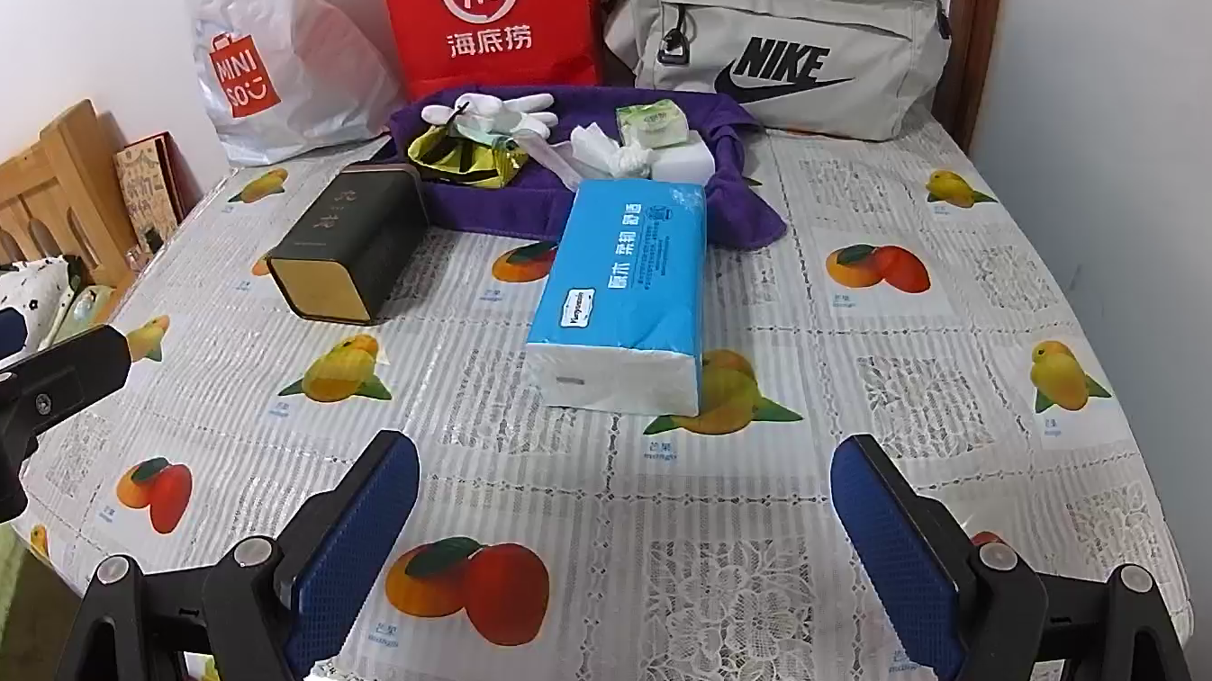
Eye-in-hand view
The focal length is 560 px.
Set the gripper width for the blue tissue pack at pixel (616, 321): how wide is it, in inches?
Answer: 3.4
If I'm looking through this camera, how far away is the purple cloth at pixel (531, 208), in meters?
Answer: 0.417
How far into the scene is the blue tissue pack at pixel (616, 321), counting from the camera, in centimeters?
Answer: 28.1
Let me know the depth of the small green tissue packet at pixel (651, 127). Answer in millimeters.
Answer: 437
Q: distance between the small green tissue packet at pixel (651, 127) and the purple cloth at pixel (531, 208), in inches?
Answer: 4.6
